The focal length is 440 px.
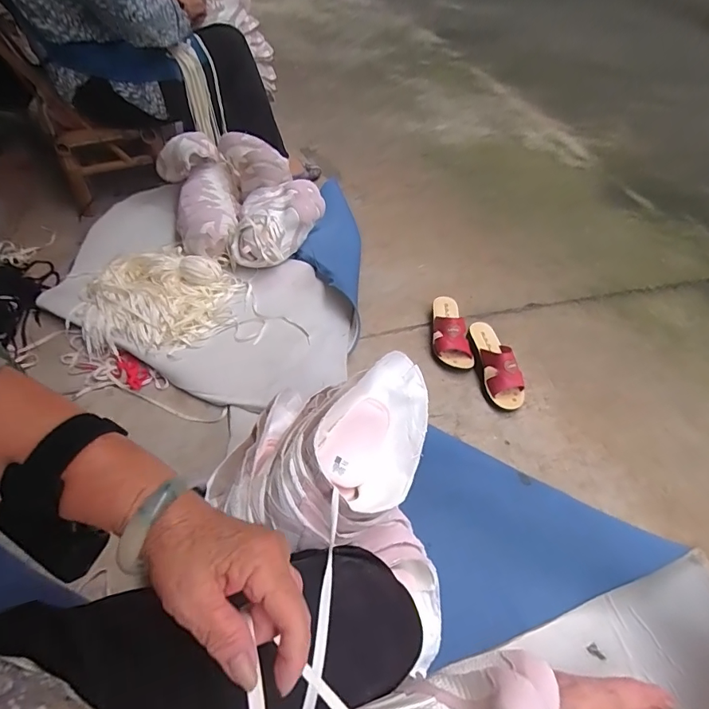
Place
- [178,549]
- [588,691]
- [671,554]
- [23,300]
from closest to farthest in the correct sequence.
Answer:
1. [178,549]
2. [588,691]
3. [671,554]
4. [23,300]

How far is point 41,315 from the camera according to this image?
102.7 cm

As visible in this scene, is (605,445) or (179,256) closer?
(605,445)

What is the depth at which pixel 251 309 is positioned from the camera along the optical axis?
106.5 cm

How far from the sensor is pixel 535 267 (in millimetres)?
1304

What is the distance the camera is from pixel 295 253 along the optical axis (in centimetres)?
117.6

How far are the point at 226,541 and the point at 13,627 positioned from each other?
0.230 m

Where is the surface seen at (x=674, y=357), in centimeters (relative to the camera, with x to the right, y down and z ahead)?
(79.2, 0.7, 109.6)

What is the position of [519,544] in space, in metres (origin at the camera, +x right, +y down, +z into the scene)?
(0.271, 0.313, 0.730)

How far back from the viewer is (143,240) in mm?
1251

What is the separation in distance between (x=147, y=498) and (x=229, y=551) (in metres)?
0.061

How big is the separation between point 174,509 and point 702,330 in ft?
4.472

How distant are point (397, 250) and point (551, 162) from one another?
2.768ft

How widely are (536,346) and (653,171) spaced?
1.181m

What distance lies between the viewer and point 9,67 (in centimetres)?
105.0

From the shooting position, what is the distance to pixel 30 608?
0.344 meters

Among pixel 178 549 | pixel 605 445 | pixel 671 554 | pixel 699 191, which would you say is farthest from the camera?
pixel 699 191

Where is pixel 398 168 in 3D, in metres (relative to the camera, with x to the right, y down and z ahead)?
(0.159, -0.670, 1.595)

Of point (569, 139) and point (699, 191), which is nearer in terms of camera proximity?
point (699, 191)

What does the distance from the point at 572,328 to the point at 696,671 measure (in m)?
0.736

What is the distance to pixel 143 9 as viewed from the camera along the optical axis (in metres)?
0.910

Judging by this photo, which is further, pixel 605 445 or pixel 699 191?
pixel 699 191

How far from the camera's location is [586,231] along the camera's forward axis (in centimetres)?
143.5
